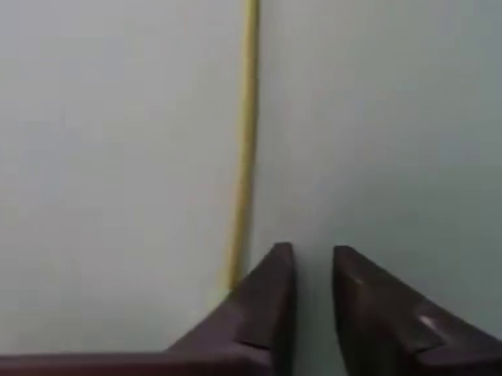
Which way should I jog the tool to line it up with the thin stem at pixel [243, 109], left or right? Easy: left.
how far forward must the claw go to be level with the thin stem at pixel [243, 109] 21 millimeters.
gripper cam: up or down to line up with the thin stem at pixel [243, 109]? Shift up.
